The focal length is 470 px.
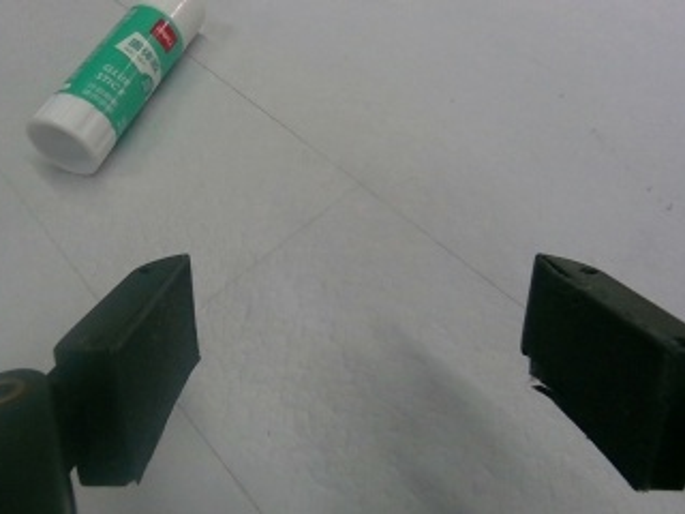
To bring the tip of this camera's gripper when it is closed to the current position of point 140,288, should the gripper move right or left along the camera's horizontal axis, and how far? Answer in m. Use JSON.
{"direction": "left", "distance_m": 0.038}

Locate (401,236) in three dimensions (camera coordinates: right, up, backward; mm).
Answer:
(20, 7, -160)

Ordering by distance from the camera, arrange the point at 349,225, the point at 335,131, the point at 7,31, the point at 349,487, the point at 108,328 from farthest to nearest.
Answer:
the point at 7,31, the point at 335,131, the point at 349,225, the point at 349,487, the point at 108,328

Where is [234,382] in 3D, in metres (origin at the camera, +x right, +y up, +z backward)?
(-0.031, -0.036, -0.131)

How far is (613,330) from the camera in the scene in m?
0.08

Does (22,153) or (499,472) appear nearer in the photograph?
(499,472)

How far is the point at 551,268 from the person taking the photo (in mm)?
91

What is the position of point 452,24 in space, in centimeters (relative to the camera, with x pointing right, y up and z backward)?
(5.3, 11.3, -22.8)

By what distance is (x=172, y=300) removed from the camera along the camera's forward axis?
0.08 metres

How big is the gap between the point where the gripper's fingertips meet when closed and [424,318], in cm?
4.1

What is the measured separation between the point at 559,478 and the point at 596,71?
0.574ft

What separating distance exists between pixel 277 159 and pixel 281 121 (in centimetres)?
2.1

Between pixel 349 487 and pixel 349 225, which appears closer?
pixel 349 487

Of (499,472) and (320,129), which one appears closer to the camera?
(499,472)

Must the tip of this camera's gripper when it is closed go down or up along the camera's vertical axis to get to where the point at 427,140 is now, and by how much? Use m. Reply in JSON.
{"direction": "up", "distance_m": 0.052}

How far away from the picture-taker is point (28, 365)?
131mm

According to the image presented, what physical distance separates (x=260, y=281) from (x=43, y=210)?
8.4 centimetres

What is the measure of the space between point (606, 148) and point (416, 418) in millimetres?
133

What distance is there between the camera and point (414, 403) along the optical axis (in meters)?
0.13

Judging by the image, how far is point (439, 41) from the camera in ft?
0.72

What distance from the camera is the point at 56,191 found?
164 millimetres

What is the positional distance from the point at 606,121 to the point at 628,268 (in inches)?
2.80

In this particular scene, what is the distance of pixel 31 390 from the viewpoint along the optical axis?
5.9cm

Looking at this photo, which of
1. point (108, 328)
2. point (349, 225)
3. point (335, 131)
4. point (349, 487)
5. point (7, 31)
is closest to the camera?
point (108, 328)

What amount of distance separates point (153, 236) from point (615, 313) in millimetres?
135

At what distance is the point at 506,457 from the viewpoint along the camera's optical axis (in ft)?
0.41

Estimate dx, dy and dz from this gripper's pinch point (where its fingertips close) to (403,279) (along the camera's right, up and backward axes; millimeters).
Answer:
(17, -1, -38)
